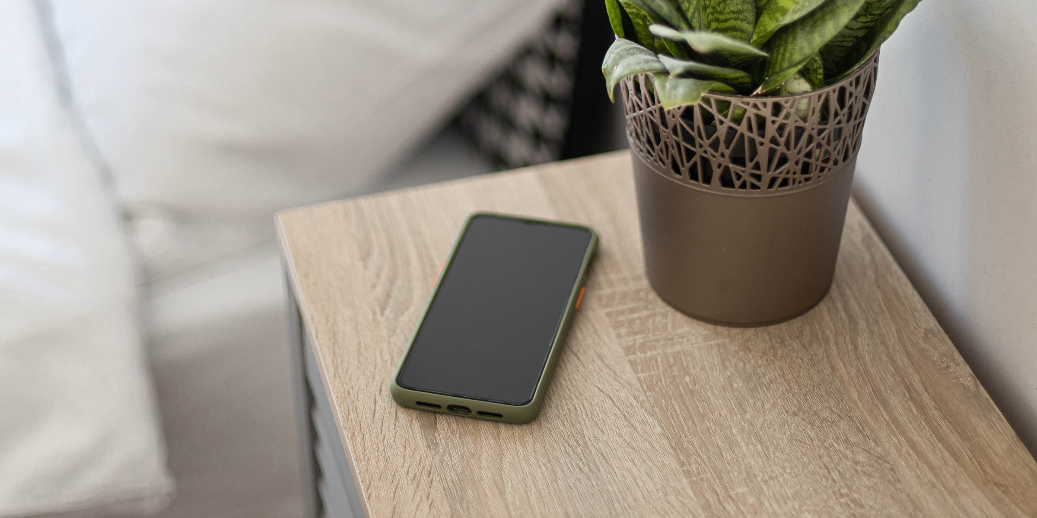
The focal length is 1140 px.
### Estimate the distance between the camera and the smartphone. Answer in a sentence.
The smartphone sits 71.1 cm from the camera.

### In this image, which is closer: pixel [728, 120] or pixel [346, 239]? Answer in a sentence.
In the depth comparison of pixel [728, 120] and pixel [346, 239], the closer one is pixel [728, 120].

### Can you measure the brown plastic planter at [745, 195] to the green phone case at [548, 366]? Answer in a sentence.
The Euclidean distance from the brown plastic planter at [745, 195] to the green phone case at [548, 366] measures 15.3 cm.

